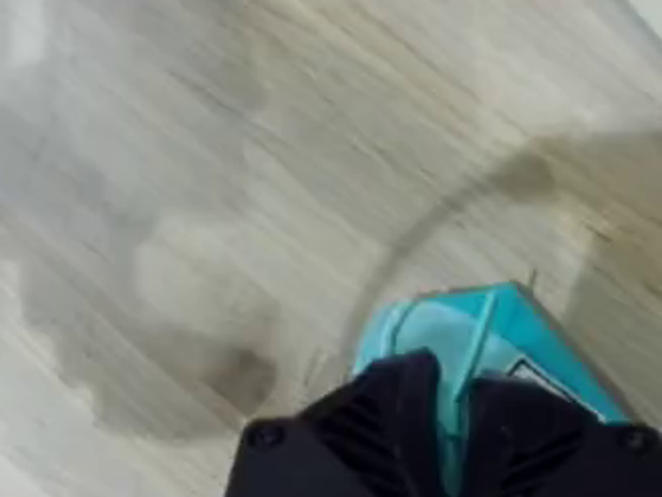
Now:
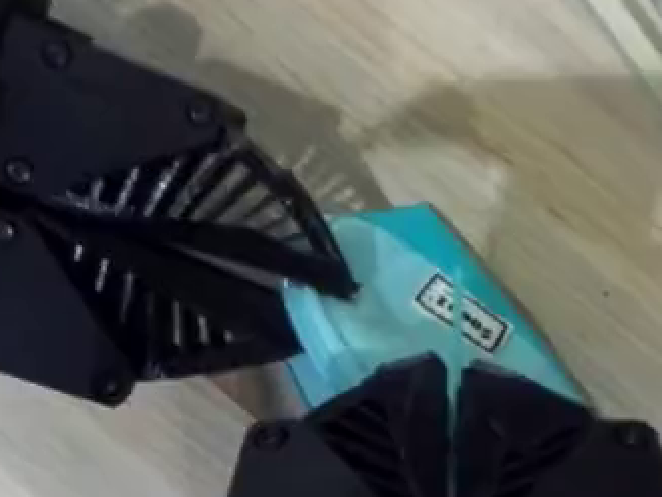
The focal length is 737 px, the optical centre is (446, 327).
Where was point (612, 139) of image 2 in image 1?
out of view
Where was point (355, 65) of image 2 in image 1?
[443, 142]
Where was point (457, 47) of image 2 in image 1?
[548, 121]
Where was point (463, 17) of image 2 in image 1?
[554, 91]
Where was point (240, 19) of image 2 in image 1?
[332, 101]
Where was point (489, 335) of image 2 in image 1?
hidden
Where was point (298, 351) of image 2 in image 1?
hidden
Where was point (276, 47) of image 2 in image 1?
[366, 127]
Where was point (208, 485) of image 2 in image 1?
out of view
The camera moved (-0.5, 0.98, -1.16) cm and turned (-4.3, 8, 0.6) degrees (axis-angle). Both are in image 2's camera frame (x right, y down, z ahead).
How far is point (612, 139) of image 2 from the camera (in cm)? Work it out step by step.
Same point in image 1: out of view, so can't triangulate
Depth by eye ~ 27.6 cm
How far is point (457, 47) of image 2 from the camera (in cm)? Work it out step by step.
Same point in image 1: (548, 121)
Lens distortion: small
Corrected for the turn = (548, 121) rotated by (4.3, -8, -0.6) degrees = (443, 62)
Parallax in y = 62 - 47 = 15 px
Pixels from centre = 62 - 327 = -265 px
Depth = (focal length * move down - pixels from centre * move ahead) / parallax = (737 * 0.98 - (-265) * (-1.16)) / 15 = (722.26 - 307.4) / 15 = 414.86 / 15 = 27.7 cm
